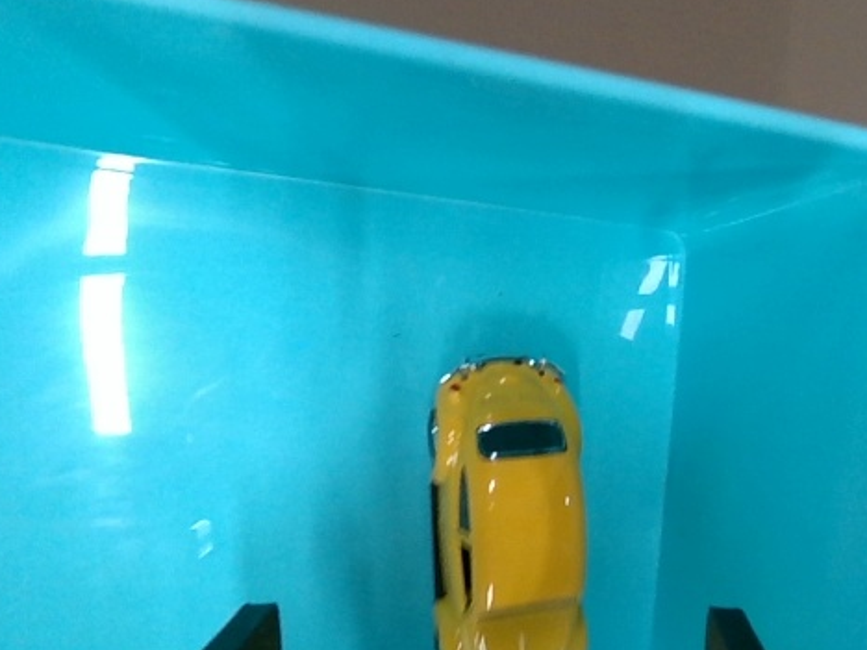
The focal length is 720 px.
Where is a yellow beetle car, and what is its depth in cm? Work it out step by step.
Position in the image: (510, 556)
Endpoints: (434, 531), (586, 527)
Size in pixels = sqrt((586 - 434)^2 + (531 - 527)^2) = 152 px
Real size ≈ 4.0 cm
Distance = focal length * real size / size in pixels = 720 * 4.0 / 152 = 18.9 cm
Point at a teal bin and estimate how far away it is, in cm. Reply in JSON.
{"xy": [793, 382], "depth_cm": 19.1}
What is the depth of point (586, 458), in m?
0.224
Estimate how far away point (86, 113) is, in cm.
15.5
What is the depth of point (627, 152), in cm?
16.4
